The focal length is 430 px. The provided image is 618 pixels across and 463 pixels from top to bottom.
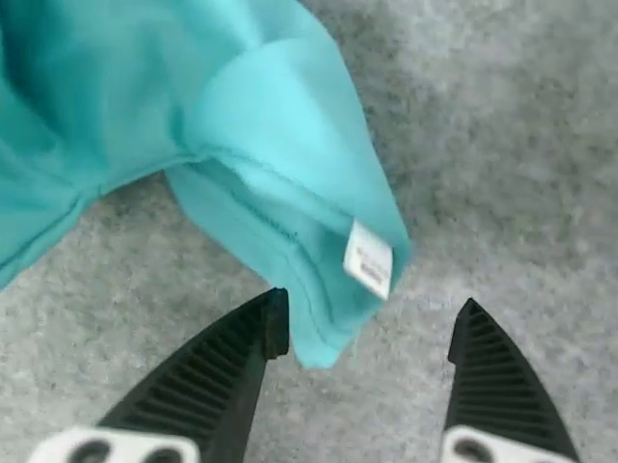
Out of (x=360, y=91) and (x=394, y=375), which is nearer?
(x=360, y=91)

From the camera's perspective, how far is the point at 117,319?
0.170 metres

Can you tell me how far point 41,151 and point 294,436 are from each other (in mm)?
138

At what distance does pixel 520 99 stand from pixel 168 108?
0.110m

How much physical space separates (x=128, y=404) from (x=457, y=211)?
11.4 centimetres

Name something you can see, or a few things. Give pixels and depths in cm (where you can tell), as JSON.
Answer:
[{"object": "white tag", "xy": [369, 257]}, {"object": "teal shirt", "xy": [146, 126], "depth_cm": 13.3}]

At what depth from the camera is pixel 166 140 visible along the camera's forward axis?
135 mm

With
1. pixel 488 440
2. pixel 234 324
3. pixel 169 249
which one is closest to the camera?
pixel 488 440

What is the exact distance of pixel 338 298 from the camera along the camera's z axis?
149mm

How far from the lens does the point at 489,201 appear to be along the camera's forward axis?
147 millimetres

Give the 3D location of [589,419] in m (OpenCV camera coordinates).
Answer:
(0.104, 0.072, 0.166)

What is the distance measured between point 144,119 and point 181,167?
0.018 m

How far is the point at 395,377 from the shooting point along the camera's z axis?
16.8 centimetres

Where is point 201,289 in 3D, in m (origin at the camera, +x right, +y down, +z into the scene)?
(-0.044, 0.022, 0.164)

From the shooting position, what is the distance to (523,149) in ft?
0.468

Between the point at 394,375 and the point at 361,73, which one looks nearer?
the point at 361,73

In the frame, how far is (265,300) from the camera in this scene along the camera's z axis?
12.1cm

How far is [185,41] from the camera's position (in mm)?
129
